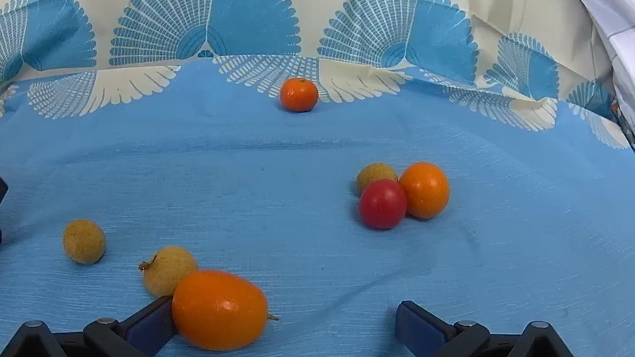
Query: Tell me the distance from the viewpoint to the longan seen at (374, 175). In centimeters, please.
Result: 21.6 centimeters from the camera.
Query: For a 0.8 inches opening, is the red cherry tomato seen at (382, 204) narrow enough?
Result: No.
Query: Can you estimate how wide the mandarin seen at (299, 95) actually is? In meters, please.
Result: 0.039 meters
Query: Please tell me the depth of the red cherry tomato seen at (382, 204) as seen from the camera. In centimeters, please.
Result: The camera is 19.5 centimeters from the red cherry tomato seen at (382, 204).
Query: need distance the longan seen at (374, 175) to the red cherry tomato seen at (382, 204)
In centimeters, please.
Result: 3.0 centimeters or so.
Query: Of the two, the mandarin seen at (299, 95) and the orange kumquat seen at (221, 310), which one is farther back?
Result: The mandarin is farther.
